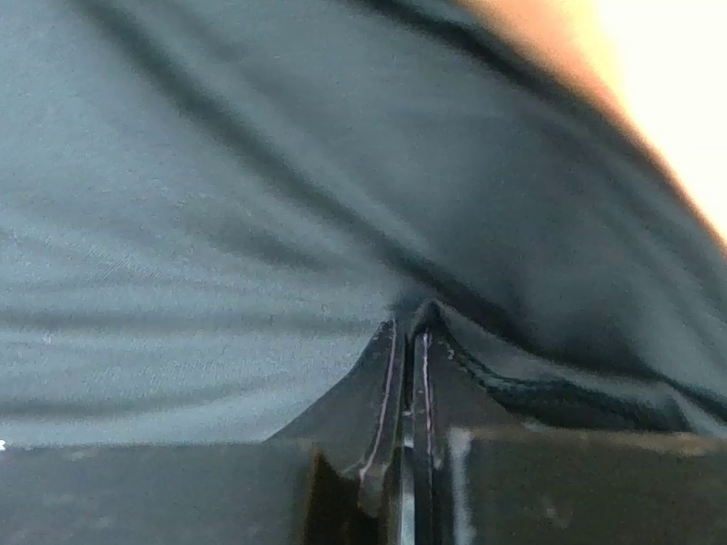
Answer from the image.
Prompt: Find the distance between the surface at (480, 397) and the surface at (313, 280). Report lengths in centimetres.
Response: 6 cm.

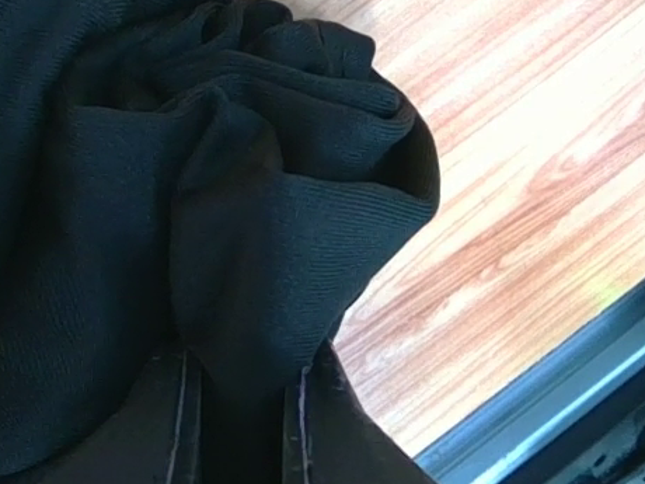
Prompt: Find the distance between the surface at (30, 393) and the surface at (568, 271). Report lengths in centimetres.
Response: 18 cm.

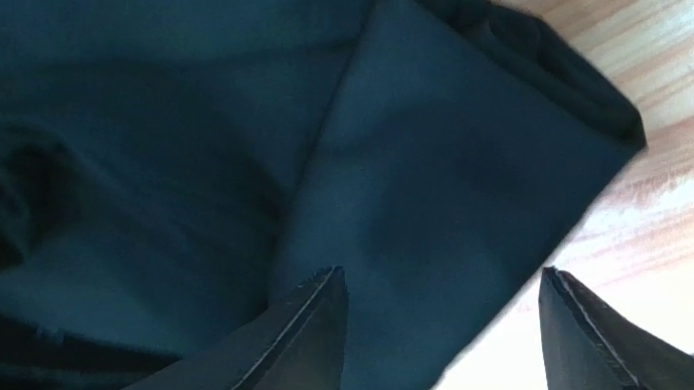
Prompt: Find the distance between the surface at (613, 375) and the surface at (567, 8). Report lengths in centimetres.
Response: 10 cm.

